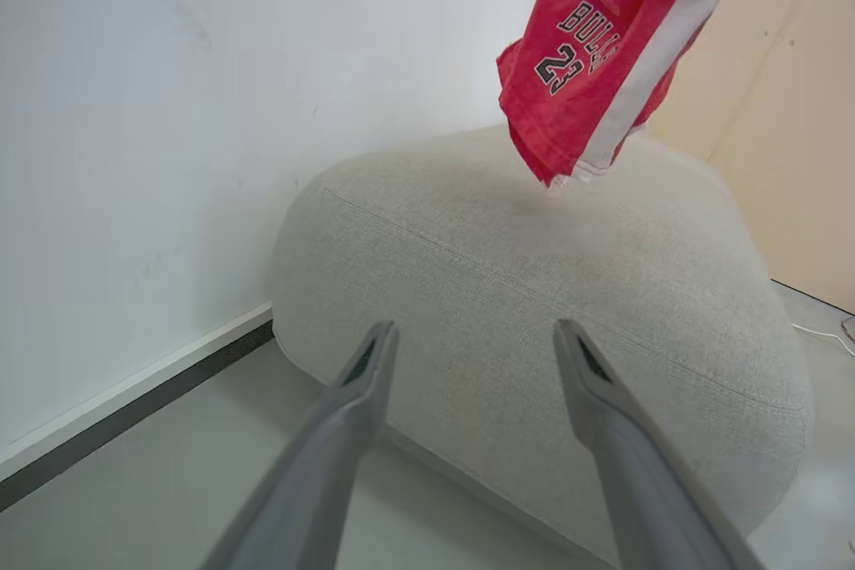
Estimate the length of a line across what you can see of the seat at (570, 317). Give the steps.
Real span ≈ 51.4 cm
Endpoints: (323, 172), (806, 456)
Span in the image = √((806 − 323)² + (456 − 172)²) = 560 px
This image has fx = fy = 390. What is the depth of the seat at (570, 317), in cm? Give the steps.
Distance = focal length × real span ÷ span in the image = 390 × 51.4 ÷ 560 = 35.8 cm
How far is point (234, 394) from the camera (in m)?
0.533
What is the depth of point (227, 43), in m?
0.370
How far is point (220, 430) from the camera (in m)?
0.487
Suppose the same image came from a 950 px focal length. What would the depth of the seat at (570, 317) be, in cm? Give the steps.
Distance = focal length × real span ÷ span in the image = 950 × 51.4 ÷ 560 = 87.2 cm
